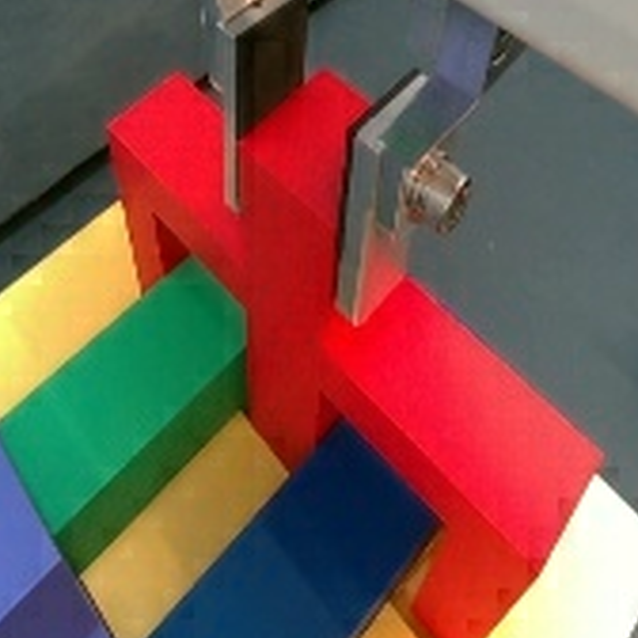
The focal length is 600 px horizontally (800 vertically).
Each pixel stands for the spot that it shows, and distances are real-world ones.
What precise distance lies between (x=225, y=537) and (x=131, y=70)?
240mm

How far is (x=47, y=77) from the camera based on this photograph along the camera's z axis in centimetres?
32.2

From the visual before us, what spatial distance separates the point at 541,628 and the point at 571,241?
198 mm

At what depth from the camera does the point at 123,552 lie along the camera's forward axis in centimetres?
19.2

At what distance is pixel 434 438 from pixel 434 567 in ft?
0.119

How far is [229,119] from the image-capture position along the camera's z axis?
0.445ft

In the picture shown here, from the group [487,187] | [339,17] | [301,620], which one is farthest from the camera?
[339,17]

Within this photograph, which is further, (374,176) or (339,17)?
(339,17)

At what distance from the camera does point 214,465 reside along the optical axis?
0.209m

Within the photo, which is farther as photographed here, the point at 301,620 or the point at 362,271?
the point at 301,620

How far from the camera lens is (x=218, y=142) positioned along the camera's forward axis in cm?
18.3

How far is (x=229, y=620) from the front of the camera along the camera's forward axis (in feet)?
0.524

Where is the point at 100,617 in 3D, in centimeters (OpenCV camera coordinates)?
(-7.1, 7.3, 18.6)

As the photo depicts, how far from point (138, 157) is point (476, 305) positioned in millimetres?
197

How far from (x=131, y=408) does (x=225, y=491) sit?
0.134 feet

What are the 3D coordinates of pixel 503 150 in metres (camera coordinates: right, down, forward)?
(0.112, -0.077, 0.375)

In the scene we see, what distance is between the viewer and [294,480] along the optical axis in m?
0.178

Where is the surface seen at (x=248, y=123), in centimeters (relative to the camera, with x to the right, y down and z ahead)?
(-1.6, -3.4, 13.8)

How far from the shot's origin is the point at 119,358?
19.5cm

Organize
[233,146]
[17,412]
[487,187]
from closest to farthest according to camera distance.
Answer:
1. [233,146]
2. [17,412]
3. [487,187]

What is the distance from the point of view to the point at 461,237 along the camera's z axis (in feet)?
1.114

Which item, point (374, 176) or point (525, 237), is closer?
point (374, 176)

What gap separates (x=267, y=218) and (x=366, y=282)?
0.096ft
